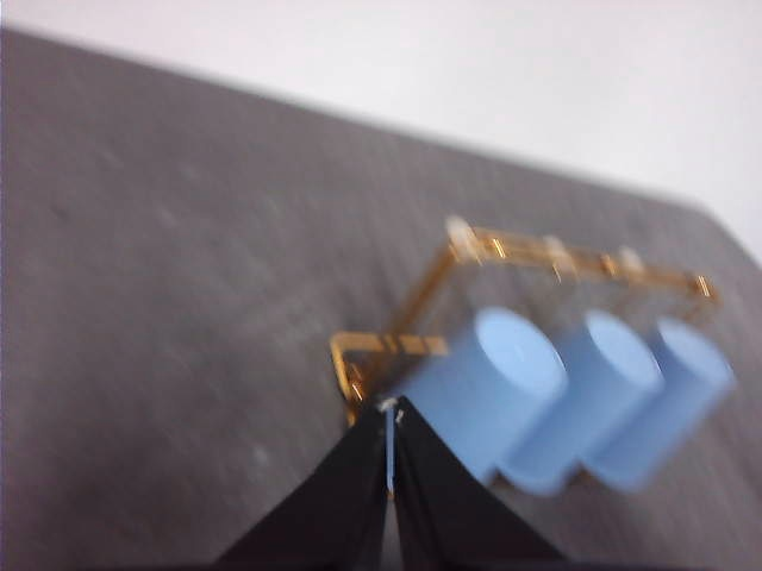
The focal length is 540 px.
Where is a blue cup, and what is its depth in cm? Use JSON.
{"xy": [697, 371], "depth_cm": 35.6}
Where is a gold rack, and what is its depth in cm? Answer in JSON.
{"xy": [480, 246], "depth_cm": 30.8}
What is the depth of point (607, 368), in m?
0.32
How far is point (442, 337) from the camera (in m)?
0.50
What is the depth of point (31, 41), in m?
0.55
